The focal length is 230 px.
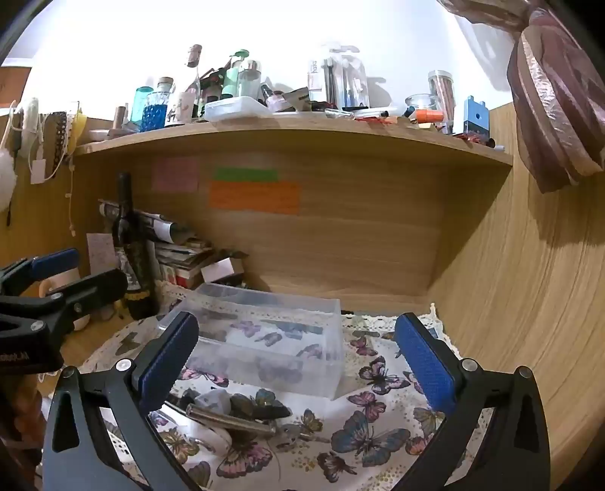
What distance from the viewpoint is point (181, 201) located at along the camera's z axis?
506mm

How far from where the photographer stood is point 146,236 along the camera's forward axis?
393mm

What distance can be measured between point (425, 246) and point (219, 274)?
0.44m

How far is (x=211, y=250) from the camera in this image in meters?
0.50

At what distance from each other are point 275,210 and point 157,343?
429 millimetres

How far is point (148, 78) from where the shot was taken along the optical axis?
321 mm

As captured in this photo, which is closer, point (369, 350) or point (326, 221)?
point (369, 350)

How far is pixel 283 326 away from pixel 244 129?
0.34m

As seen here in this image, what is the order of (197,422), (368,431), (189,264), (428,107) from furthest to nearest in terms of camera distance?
1. (189,264)
2. (428,107)
3. (368,431)
4. (197,422)

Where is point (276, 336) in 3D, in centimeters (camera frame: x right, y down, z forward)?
(-3.7, 15.4, 39.9)

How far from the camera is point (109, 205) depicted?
0.39 meters

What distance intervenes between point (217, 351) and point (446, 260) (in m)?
0.44

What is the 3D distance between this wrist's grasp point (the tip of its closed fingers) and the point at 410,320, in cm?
6.1

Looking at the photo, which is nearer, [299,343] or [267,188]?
[299,343]

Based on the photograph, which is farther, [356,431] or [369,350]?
[369,350]

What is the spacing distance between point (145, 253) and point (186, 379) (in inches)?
10.01

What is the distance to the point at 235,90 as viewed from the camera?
0.33 meters

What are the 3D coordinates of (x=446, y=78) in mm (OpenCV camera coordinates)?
(288, -333, 286)

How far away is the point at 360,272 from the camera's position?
0.50 m

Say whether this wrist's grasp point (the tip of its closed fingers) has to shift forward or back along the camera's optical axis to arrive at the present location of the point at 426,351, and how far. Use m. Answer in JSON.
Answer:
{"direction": "back", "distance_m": 0.053}

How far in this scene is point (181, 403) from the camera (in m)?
0.22

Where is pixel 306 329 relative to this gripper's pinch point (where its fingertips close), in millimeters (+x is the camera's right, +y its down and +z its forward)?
(17, 113, 296)

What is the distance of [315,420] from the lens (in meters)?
0.23

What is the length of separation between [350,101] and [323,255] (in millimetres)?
323

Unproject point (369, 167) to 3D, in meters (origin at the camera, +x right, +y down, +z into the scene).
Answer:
(0.146, -0.167, 0.431)

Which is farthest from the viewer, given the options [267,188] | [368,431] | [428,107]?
[267,188]

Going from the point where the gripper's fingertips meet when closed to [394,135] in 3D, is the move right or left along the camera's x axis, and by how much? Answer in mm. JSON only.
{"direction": "right", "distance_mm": 107}
